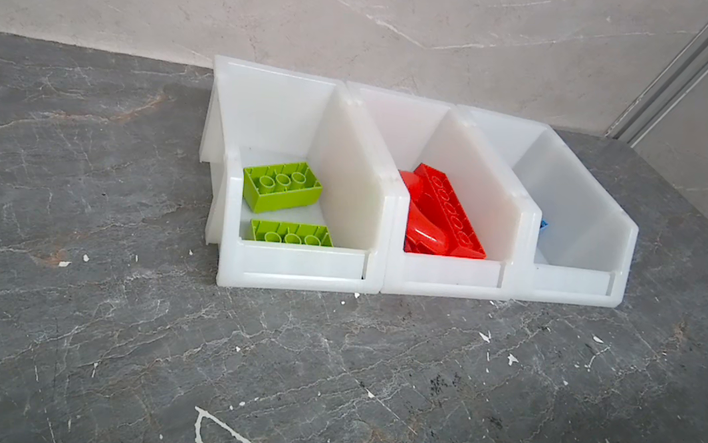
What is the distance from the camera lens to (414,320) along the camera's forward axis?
36.7cm

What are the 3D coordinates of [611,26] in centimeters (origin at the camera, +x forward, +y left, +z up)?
(73.0, -34.8, 25.3)

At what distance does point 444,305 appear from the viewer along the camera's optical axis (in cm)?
39.3

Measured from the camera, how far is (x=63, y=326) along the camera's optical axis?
0.236 meters

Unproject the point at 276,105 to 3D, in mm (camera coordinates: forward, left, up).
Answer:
(394, 71, 96)

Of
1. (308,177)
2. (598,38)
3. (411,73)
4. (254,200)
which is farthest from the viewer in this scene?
(598,38)

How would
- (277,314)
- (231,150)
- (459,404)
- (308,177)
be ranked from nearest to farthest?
(231,150) → (277,314) → (459,404) → (308,177)

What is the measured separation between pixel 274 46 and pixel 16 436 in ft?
1.546

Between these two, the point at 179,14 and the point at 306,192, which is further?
the point at 179,14

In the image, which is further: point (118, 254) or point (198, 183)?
point (198, 183)

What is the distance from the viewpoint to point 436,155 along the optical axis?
1.540ft

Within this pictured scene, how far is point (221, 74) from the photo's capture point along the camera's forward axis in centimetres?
33.9

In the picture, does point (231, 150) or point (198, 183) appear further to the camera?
point (198, 183)

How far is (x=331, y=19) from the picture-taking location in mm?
551

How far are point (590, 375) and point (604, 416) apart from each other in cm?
3.3

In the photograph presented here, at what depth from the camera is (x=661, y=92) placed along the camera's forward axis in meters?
0.848

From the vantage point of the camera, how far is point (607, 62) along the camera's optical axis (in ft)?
2.553

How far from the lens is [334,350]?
0.313 metres

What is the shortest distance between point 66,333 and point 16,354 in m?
0.028

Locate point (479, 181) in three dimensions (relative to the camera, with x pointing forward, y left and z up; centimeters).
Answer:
(41.8, -10.2, 3.2)

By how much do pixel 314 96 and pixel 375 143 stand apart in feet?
0.263

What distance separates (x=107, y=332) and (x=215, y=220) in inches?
3.99

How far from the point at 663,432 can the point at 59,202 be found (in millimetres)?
496
